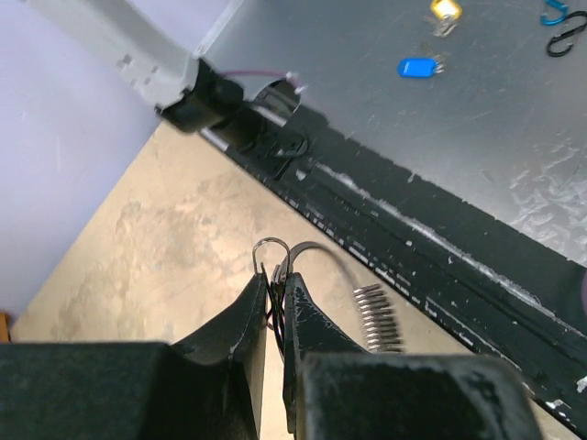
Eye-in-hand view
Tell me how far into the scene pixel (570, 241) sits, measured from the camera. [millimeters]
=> 304 millimeters.
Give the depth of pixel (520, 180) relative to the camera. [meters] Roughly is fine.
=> 0.34 meters.
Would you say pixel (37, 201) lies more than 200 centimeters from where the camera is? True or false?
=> False.
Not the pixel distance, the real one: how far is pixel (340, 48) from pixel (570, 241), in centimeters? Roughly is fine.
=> 39 centimeters.
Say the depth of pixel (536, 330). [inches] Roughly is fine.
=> 12 inches.
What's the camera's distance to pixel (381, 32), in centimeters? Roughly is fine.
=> 49 centimeters.
